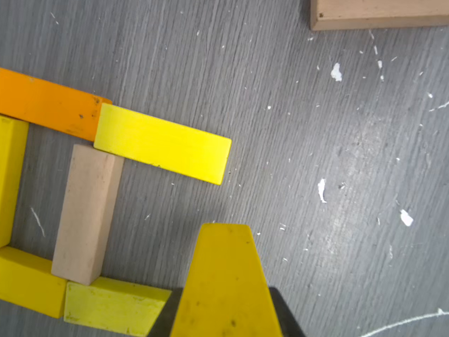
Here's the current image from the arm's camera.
What's your best estimate of how long the scuffed yellow block at (136, 136) is, in centimetres?
Answer: 8.8 cm.
I'm curious how long the half-hidden tan block at (94, 177) is. Give it in centimetres.
Answer: 8.6 cm.
I'm curious how wide the scuffed yellow block at (136, 136) is. Give it in centimetres.
Answer: 2.8 cm.
Depth of the half-hidden tan block at (94, 177) from the viewer, in centimetres?
Answer: 15.8 cm.
How far back from the lens is the yellow-green block at (120, 306), in centimetres?
Answer: 16.2 cm.
